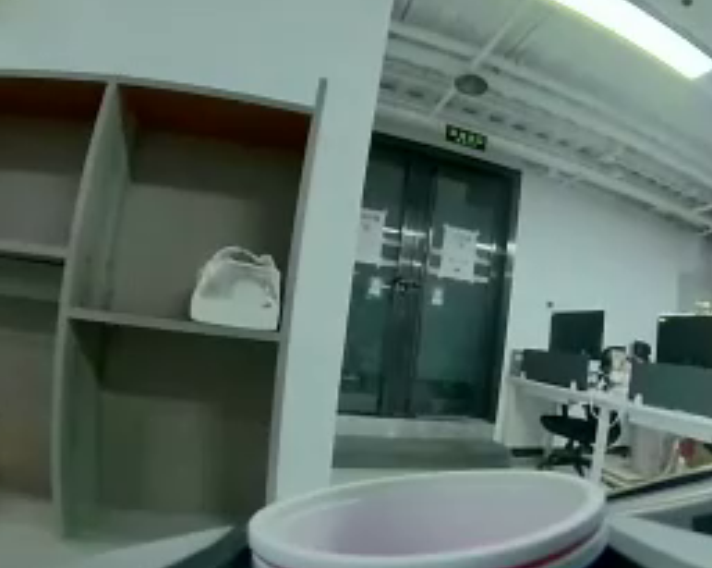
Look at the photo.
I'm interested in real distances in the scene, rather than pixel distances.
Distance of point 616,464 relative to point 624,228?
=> roughly 255 centimetres
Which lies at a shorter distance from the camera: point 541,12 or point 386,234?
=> point 541,12
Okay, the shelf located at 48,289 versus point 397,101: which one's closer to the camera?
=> the shelf located at 48,289
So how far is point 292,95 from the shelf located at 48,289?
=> roughly 47 centimetres
